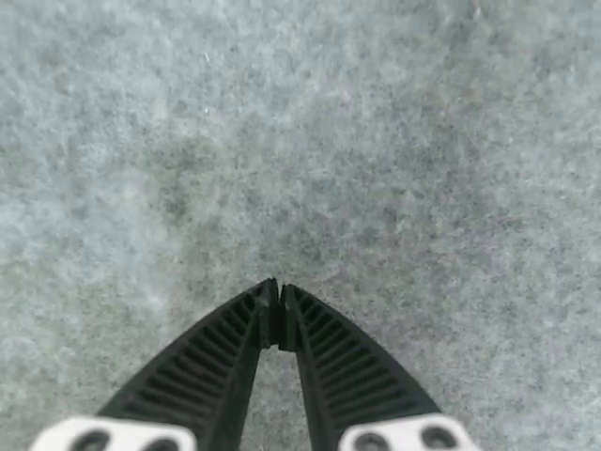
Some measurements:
Depth reading at the point at x=130, y=16? Round it. -> 5in
What's the range from the camera to the point at x=418, y=53? Round it. -> 5in
Any idea how far the point at x=593, y=391 is from the point at x=418, y=53? Round it. -> 5in
What is the depth value of the point at x=109, y=262? Round it. -> 5in
